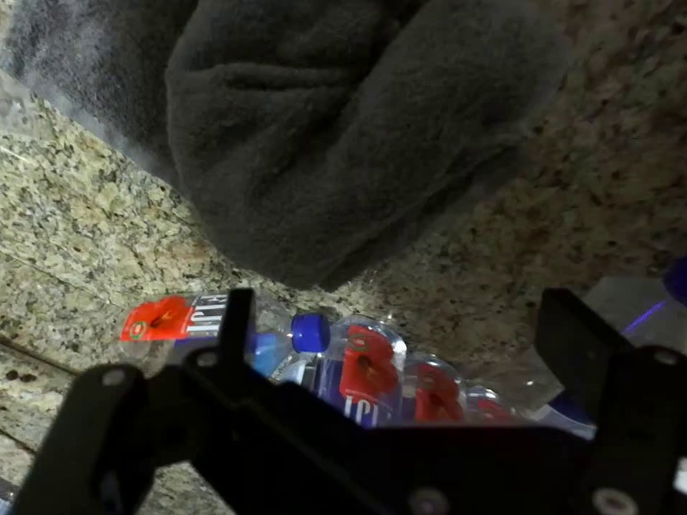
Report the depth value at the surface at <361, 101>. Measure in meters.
about 0.216 m

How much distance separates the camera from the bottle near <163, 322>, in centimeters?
about 41.7 cm

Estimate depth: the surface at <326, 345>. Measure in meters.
about 0.413 m

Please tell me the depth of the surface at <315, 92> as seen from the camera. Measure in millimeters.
about 221 mm

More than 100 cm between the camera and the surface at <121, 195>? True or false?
false

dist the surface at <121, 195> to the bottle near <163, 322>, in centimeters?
about 10.7 cm

